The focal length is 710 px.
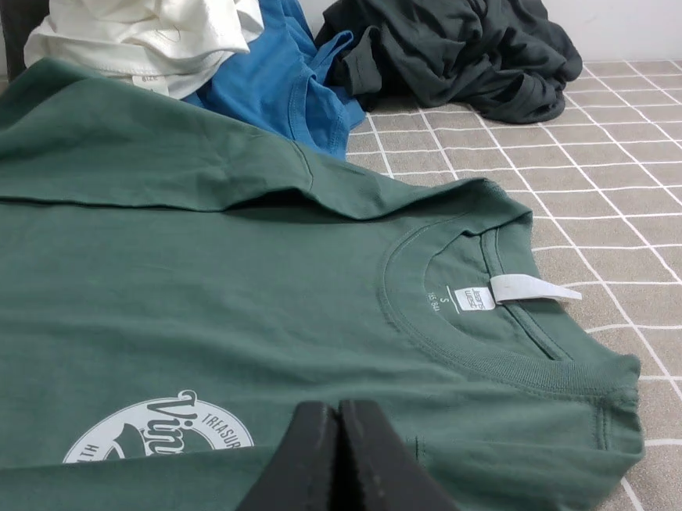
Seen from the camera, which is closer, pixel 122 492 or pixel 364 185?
pixel 122 492

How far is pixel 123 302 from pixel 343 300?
127 mm

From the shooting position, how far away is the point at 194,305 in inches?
15.78

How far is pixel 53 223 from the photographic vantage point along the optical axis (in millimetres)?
476

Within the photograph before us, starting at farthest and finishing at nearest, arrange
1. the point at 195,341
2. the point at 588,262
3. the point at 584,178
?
the point at 584,178
the point at 588,262
the point at 195,341

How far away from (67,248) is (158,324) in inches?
4.29

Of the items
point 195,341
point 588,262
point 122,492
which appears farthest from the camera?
point 588,262

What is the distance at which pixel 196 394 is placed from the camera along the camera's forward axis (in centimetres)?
34.2

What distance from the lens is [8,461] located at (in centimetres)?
30.5

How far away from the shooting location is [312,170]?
1.672 ft

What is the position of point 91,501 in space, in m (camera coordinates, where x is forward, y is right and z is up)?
(0.287, -0.102, -0.101)

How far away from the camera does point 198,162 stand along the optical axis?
0.508 metres

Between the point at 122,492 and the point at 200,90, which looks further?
the point at 200,90

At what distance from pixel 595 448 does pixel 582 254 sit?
16.4 cm

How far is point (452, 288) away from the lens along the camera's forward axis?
0.419 meters

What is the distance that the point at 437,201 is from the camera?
49.9 cm

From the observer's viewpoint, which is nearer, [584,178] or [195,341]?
[195,341]

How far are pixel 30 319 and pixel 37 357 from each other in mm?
34

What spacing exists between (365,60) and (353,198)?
0.167 meters

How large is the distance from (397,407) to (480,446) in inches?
1.70

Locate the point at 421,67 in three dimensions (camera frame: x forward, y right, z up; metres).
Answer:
(0.622, 0.070, 0.163)

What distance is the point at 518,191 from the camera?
1.712 ft

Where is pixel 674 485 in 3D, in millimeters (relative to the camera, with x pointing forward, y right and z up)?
(302, 139, -97)
